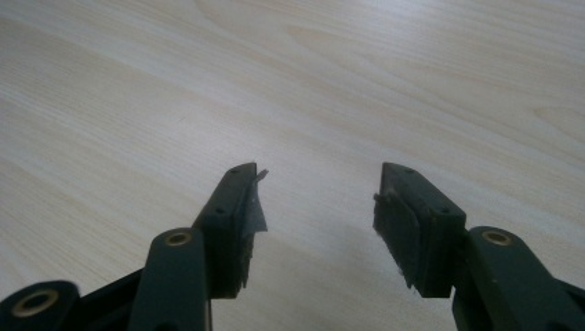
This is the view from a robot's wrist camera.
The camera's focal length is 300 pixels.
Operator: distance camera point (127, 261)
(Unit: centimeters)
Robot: 14.4
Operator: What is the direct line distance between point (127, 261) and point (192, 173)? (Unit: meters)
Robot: 0.052
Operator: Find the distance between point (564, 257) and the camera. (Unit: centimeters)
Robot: 13.1
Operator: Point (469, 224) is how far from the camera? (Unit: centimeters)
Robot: 13.9
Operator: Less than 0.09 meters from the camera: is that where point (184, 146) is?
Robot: no
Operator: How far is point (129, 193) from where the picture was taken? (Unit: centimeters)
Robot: 15.6
